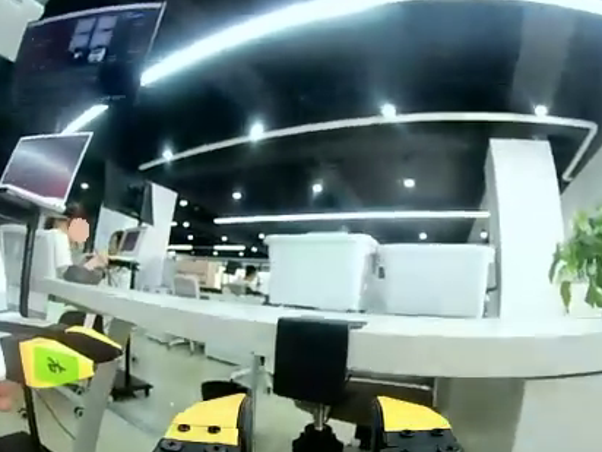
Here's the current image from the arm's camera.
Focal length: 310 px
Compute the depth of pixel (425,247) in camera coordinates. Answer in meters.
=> Seen from the camera, pixel (425,247) lies at a depth of 0.978 m.
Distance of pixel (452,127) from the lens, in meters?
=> Relative to the camera, pixel (452,127) sits at a depth of 3.154 m.
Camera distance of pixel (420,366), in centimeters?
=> Measured from the camera, pixel (420,366) is 15.5 cm away.
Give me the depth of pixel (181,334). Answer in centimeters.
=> Pixel (181,334) is at a depth of 23.5 cm.
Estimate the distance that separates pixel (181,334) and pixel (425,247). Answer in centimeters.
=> distance from pixel (181,334) to pixel (425,247) is roughly 90.8 cm
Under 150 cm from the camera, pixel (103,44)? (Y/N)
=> Y.
